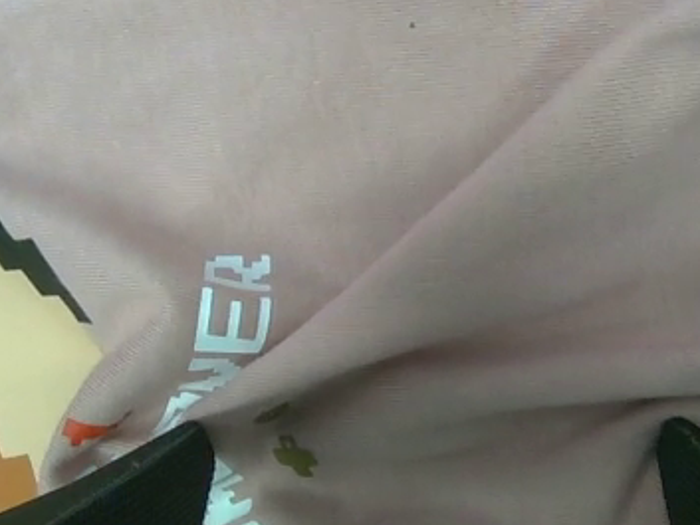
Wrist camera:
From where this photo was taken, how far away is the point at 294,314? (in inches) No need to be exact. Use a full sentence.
Looking through the camera, the point at 294,314 is about 7 in away.

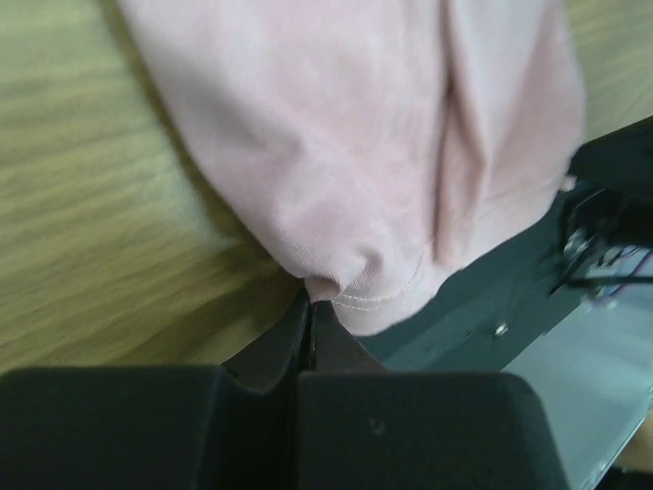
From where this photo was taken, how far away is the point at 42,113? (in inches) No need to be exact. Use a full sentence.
Looking through the camera, the point at 42,113 is about 4 in away.

